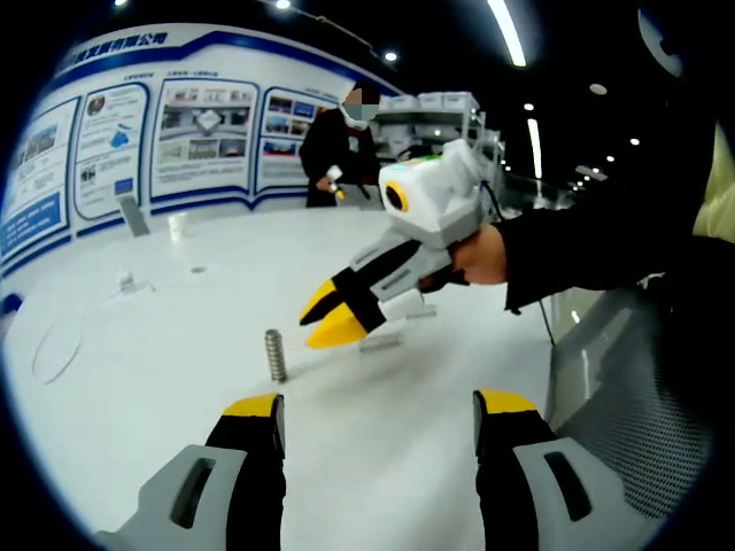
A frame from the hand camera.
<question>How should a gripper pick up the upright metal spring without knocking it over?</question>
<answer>Squeeze its sides gently</answer>
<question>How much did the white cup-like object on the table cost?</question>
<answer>The photo can't show what it cost, so I can't tell.</answer>
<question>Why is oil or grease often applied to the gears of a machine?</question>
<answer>It reduces friction and wear between the moving parts.</answer>
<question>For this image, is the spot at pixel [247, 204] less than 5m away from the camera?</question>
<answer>yes</answer>
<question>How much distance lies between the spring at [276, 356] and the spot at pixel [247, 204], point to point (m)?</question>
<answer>2.253</answer>
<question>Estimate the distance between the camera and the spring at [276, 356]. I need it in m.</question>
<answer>0.196</answer>
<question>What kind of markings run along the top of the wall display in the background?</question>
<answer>Large Chinese characters</answer>
